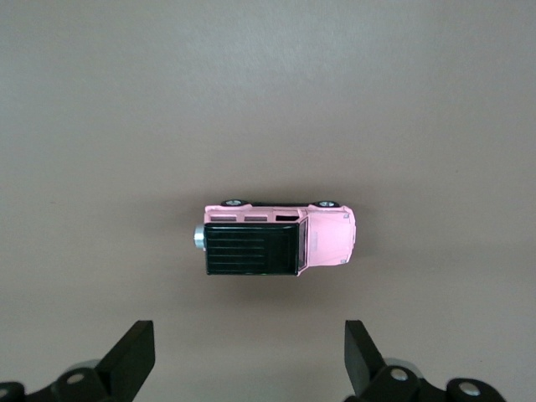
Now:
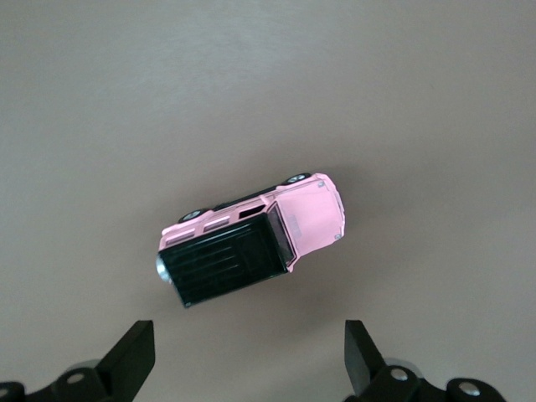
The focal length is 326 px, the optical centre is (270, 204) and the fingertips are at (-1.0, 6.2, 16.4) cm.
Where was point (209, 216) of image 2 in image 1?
[249, 209]
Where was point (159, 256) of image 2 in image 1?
[202, 227]
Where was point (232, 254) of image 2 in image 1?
[261, 246]
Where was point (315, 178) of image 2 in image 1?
[342, 210]
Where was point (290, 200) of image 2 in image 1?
[318, 220]
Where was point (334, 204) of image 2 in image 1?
[350, 235]
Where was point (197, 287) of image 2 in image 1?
[223, 262]
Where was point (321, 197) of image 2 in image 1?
[342, 226]
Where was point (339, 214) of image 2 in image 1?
[350, 244]
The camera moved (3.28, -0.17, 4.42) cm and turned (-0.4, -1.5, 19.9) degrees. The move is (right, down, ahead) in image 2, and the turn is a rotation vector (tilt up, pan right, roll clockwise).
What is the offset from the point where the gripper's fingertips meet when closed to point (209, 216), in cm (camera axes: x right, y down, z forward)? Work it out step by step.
Same point in image 1: (249, 209)
Lens distortion: small
Corrected for the turn = (249, 209) rotated by (0.4, 1.5, -19.9) degrees = (260, 212)
Parallax in x = 260 - 209 = 51 px
Pixels from centre = 260 - 270 = -10 px
Depth = (focal length * move right - pixels from centre * move ahead) / parallax = (326 * 3.28 - (-10) * 4.42) / 51 = (1069.28 - (-44.2)) / 51 = 1113.48 / 51 = 21.8 cm
Right of the camera = (x - centre x) * depth / focal length = (209 - 270) * 21.8 / 326 = -4.1 cm
Down from the camera = (y - centre y) * depth / focal length = (216 - 204) * 21.8 / 326 = 0.8 cm
From the fingertips = (right, down, depth) - fingertips = (-4.1, 0.8, 21.8) - (-1.0, 6.2, 16.4) = (-3.1, -5.4, 5.4) cm
Between the fingers? no
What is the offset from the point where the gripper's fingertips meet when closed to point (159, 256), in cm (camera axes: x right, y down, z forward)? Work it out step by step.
Same point in image 1: (202, 227)
Lens distortion: small
Corrected for the turn = (202, 227) rotated by (0.4, 1.5, -19.9) degrees = (222, 245)
Parallax in x = 222 - 159 = 63 px
Pixels from centre = 222 - 270 = -48 px
Depth = (focal length * move right - pixels from centre * move ahead) / parallax = (326 * 3.28 - (-48) * 4.42) / 63 = (1069.28 - (-212.16)) / 63 = 1281.44 / 63 = 20.3 cm
Right of the camera = (x - centre x) * depth / focal length = (159 - 270) * 20.3 / 326 = -6.9 cm
Down from the camera = (y - centre y) * depth / focal length = (256 - 204) * 20.3 / 326 = 3.2 cm
From the fingertips = (right, down, depth) - fingertips = (-6.9, 3.2, 20.3) - (-1.0, 6.2, 16.4) = (-5.9, -3.0, 3.9) cm
Between the fingers? no
